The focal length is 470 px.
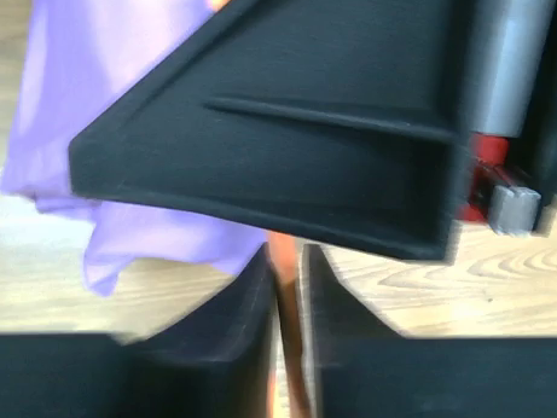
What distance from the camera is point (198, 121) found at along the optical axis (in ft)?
0.344

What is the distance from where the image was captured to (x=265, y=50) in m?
0.096

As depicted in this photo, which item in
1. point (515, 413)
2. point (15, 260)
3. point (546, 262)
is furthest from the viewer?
point (546, 262)

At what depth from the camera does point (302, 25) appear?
9.2 cm

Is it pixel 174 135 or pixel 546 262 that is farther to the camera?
pixel 546 262

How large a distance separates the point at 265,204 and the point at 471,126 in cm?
4.7

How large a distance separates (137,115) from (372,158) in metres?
0.054

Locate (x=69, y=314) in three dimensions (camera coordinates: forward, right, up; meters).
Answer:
(0.368, -0.156, -0.079)

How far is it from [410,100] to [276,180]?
0.110 feet

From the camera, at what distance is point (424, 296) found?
0.428 m

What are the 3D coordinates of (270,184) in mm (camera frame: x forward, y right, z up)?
(105, -2, 6)

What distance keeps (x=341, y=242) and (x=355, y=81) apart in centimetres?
3.2

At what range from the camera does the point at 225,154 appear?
10.6 cm

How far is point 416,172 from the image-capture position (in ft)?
0.306

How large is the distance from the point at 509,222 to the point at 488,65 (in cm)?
2.8

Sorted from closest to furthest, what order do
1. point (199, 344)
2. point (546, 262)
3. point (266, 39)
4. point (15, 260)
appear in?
point (199, 344) < point (266, 39) < point (15, 260) < point (546, 262)

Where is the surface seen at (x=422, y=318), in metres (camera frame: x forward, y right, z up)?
(0.426, 0.132, -0.100)

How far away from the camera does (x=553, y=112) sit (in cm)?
7.4

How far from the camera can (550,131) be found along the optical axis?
75mm

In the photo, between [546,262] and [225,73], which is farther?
[546,262]

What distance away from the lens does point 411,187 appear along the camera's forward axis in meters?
0.095

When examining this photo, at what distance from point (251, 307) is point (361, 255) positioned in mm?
332

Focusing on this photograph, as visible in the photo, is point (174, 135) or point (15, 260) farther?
point (15, 260)
